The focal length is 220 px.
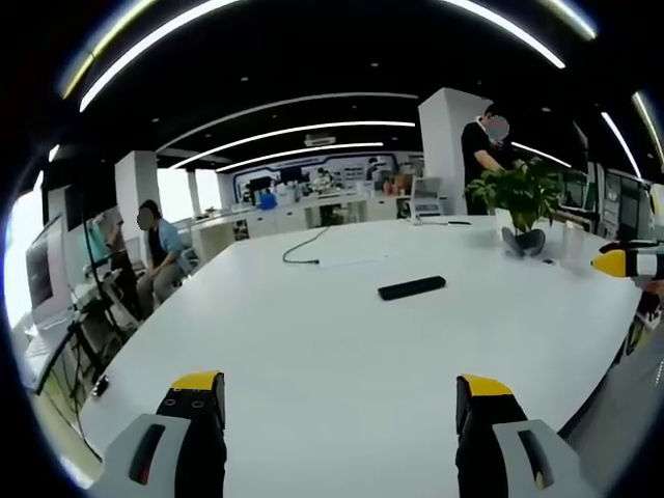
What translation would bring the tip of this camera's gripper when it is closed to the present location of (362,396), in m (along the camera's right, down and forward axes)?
(0.025, 0.101, 0.099)

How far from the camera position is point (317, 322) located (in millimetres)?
380

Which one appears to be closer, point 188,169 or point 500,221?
point 500,221

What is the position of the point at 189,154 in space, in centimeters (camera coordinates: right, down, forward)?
(-332.9, -243.7, 342.1)

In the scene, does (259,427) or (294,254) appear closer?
(259,427)

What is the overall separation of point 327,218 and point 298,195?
643 millimetres

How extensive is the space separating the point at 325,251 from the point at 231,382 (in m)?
0.566

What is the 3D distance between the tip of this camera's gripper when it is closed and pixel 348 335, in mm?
220

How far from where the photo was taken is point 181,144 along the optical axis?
9.937 feet

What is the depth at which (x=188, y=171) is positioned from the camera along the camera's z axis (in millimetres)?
3812

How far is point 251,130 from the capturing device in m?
3.627

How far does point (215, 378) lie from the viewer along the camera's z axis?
88 millimetres

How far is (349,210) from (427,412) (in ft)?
11.455

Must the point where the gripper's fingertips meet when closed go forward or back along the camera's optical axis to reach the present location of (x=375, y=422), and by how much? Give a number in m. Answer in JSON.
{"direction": "forward", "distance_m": 0.063}

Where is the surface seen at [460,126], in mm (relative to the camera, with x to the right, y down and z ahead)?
(1620, -1944, 2258)

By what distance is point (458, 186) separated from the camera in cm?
253.3

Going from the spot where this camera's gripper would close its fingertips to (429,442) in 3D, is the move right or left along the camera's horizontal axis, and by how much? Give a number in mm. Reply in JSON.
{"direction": "right", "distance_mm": 87}

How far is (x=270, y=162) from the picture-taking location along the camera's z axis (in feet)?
15.401

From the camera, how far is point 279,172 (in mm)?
4576

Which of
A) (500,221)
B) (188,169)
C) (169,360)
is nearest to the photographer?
(169,360)

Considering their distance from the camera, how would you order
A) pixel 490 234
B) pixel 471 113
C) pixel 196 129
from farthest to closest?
pixel 196 129 → pixel 471 113 → pixel 490 234

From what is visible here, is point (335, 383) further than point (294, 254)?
No

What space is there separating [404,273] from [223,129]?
14.778ft

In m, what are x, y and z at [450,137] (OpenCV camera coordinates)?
(1.471, -1.763, 2.357)

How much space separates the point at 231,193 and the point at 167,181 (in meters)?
1.738

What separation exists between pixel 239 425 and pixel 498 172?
37.48 inches

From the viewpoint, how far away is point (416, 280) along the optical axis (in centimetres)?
46.0
